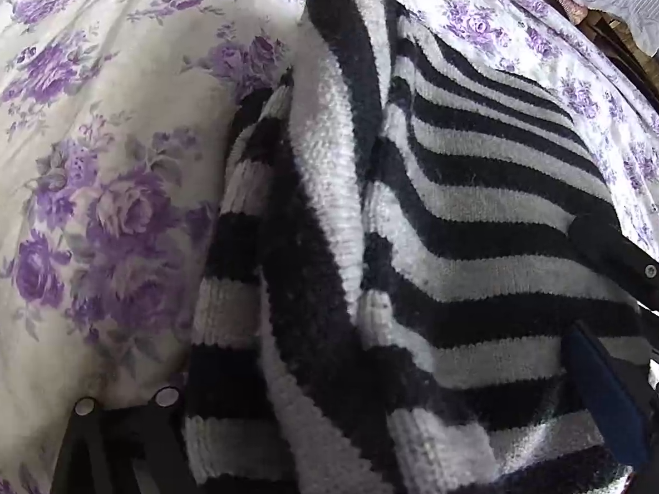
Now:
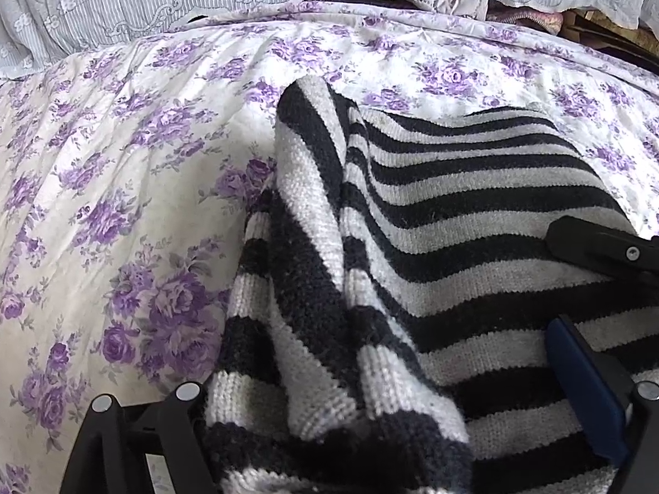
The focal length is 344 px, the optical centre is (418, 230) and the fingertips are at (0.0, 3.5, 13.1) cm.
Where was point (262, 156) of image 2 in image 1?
[271, 36]
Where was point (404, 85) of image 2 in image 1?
[429, 14]
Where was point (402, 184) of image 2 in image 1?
[437, 126]
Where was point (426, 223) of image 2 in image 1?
[463, 185]
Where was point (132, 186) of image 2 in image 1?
[97, 30]
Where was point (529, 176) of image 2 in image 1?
[563, 170]
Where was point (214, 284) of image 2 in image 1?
[183, 197]
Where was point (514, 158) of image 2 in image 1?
[550, 145]
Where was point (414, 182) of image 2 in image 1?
[452, 129]
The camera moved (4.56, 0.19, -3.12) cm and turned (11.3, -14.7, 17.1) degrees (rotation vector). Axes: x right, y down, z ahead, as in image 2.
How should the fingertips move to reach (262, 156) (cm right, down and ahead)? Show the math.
Match in image 1: (271, 36)
Lens distortion: too large to triangulate
Estimated depth ≈ 19.9 cm
Right of the camera ≈ -9.9 cm
Down from the camera ≈ -4.7 cm
From the fingertips = (right, down, depth) - fingertips = (-9.9, -4.7, 19.9) - (0.0, 3.5, 13.1) = (-9.9, -8.2, 6.8) cm
Is that point where the fingertips would close? no
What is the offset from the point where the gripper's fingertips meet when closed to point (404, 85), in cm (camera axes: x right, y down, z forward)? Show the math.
Match in image 1: (429, 14)
Lens distortion: too large to triangulate
Estimated depth ≈ 32.1 cm
Right of the camera ≈ -1.4 cm
Down from the camera ≈ -14.4 cm
From the fingertips = (right, down, depth) - fingertips = (-1.4, -14.4, 32.1) - (0.0, 3.5, 13.1) = (-1.4, -17.9, 19.0) cm
Is that point where the fingertips would close? no
